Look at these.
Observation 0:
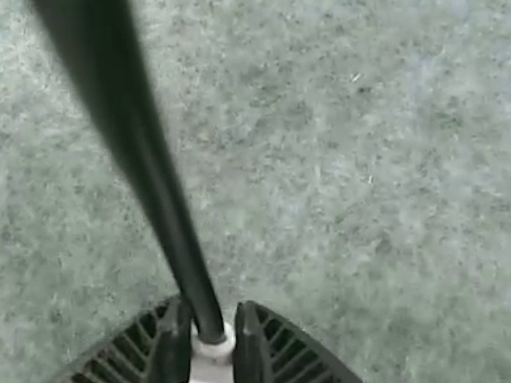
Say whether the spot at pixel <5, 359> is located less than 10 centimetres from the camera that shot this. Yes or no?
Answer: No.
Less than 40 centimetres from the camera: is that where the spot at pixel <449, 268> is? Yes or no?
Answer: Yes.
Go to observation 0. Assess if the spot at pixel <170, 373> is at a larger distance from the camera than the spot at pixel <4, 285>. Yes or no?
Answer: No.
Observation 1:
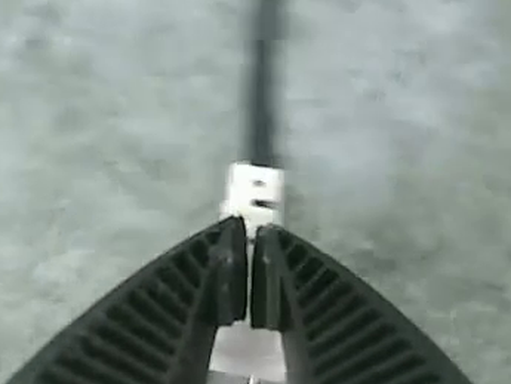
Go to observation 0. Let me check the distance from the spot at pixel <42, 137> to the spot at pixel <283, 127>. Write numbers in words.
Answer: Nine centimetres.
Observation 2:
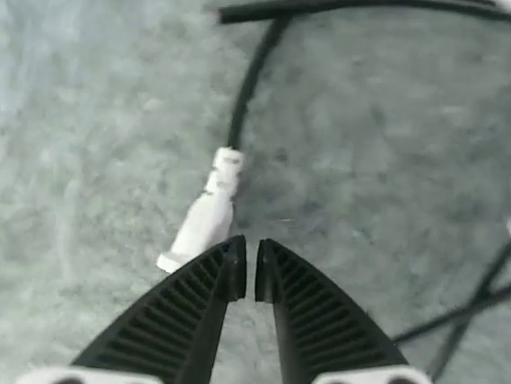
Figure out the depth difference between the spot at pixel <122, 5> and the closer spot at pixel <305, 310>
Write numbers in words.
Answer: Two centimetres.
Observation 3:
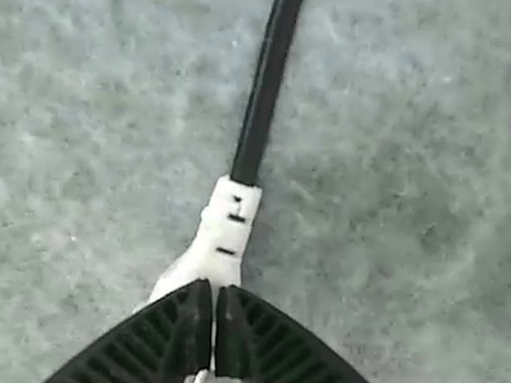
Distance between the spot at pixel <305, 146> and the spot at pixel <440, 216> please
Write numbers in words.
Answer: Three centimetres.
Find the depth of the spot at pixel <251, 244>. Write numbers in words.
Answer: Thirteen centimetres.
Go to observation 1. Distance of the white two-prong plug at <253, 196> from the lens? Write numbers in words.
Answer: Fourteen centimetres.
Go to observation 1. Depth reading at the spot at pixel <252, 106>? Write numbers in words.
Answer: Thirteen centimetres.
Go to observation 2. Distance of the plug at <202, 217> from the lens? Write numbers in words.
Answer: Twelve centimetres.
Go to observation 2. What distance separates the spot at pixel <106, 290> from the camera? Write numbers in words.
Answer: Fourteen centimetres.
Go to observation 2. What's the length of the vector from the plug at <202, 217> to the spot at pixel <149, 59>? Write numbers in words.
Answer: Five centimetres.
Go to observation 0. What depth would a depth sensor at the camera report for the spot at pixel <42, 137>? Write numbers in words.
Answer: Twenty-one centimetres.
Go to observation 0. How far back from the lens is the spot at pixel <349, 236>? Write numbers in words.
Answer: Nineteen centimetres.
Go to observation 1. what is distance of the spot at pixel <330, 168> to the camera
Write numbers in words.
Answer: Fourteen centimetres.
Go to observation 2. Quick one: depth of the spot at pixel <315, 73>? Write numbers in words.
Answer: Twelve centimetres.
